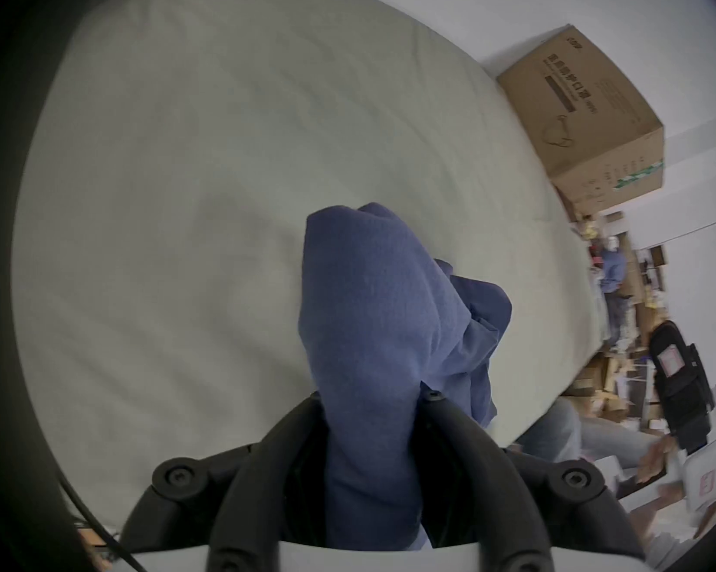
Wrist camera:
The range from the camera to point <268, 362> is 17.2 centimetres.
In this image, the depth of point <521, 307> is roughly 33.3 centimetres.
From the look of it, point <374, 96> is 28.0 centimetres from the camera.
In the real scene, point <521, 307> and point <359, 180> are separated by 31.1 centimetres, point to point.
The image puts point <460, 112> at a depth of 39.1 centimetres.
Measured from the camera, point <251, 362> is 16.7 centimetres away.
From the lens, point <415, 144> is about 29.3 centimetres away.
